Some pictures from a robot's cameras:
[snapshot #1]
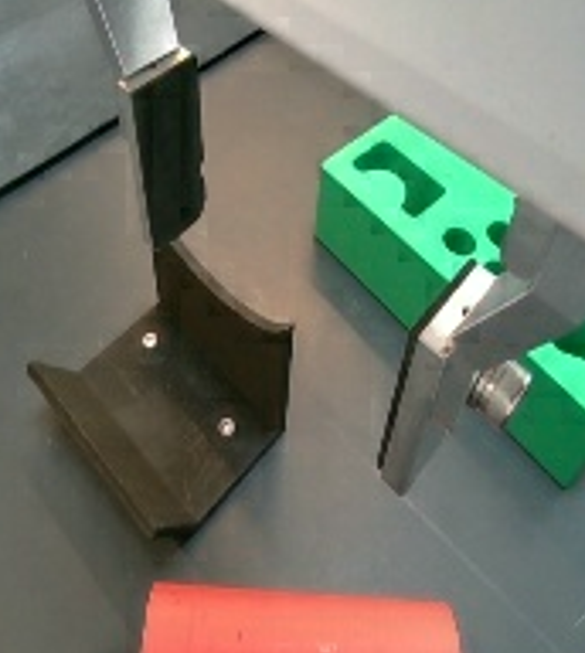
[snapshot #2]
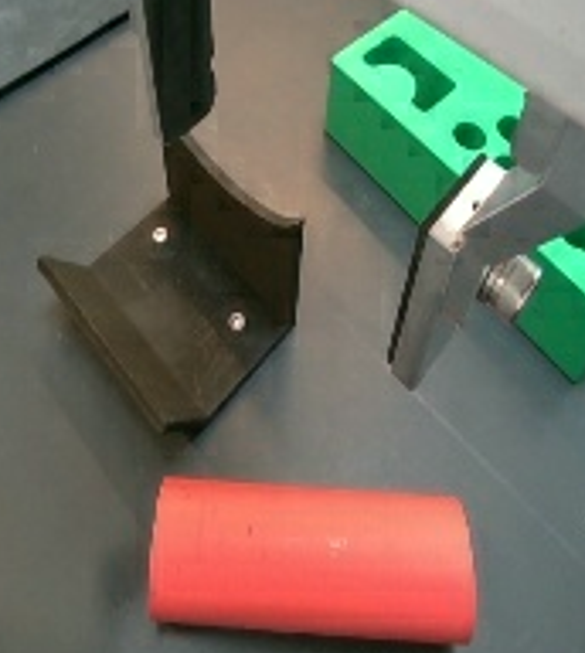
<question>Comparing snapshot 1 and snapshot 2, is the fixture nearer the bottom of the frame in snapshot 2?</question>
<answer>no</answer>
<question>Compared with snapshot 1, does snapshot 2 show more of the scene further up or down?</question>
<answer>down</answer>
